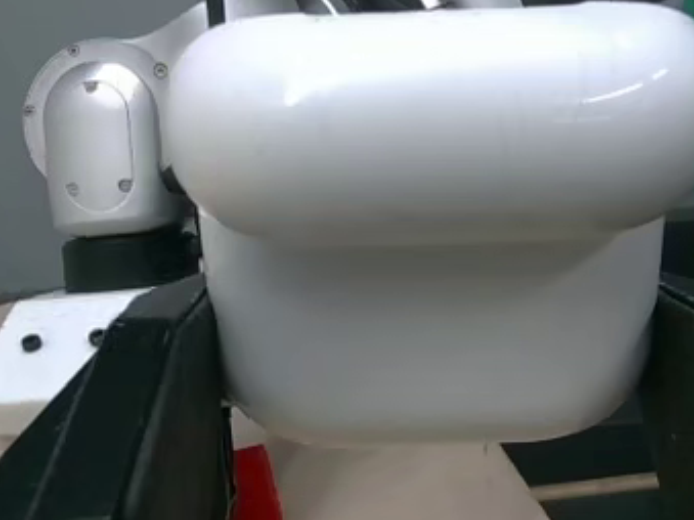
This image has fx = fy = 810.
Operator: Please estimate how far the spot at pixel (258, 340) lies from the case near (441, 244).
Robot: 0.024 m
Operator: Please tell me the depth of the case near (441, 244) as seen from the camera.
Robot: 0.076 m
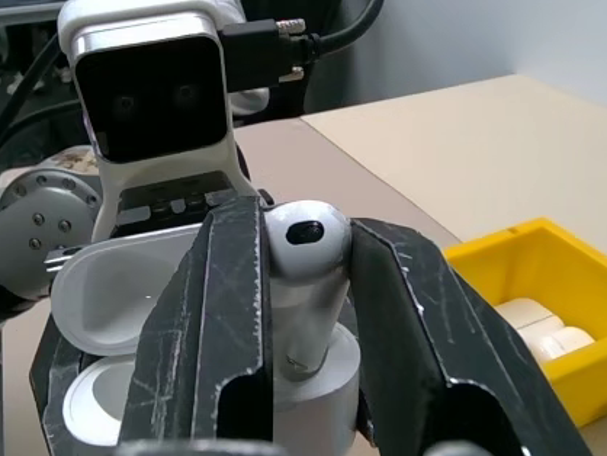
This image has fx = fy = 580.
Operator: Please estimate how far the spot at pixel (552, 369) lies from the spot at pixel (568, 80).
Robot: 0.621 m
Operator: Please tell me the depth of the spot at pixel (556, 262) as seen from the camera.
Robot: 0.393 m
